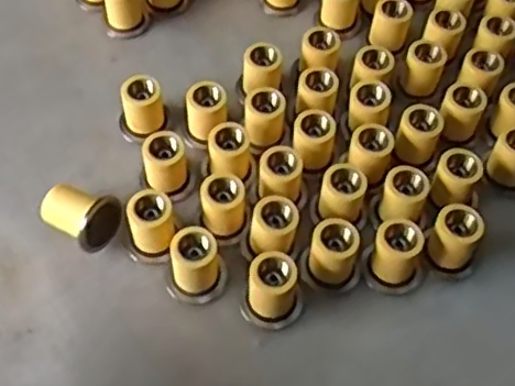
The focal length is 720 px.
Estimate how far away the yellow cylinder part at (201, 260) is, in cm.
35.0
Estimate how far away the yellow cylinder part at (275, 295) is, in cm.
34.2
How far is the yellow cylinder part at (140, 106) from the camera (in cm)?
40.7
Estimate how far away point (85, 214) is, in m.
0.360
